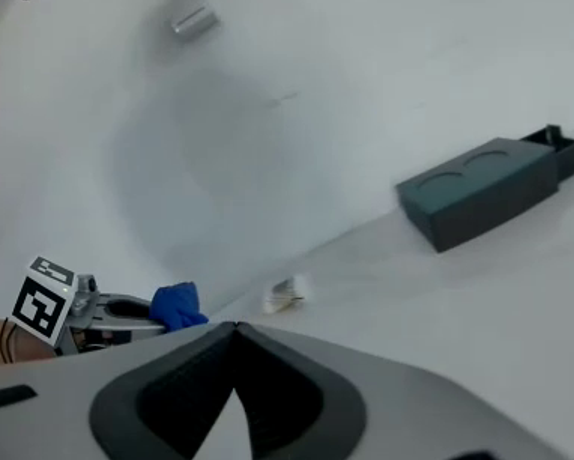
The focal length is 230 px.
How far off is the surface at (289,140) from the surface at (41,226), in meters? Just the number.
0.849
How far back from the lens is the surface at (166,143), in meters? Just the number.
0.433
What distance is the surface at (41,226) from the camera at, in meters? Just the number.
0.494
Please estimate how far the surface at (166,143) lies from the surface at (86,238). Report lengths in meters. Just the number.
0.401
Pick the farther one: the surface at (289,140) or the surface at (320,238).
surface at (320,238)
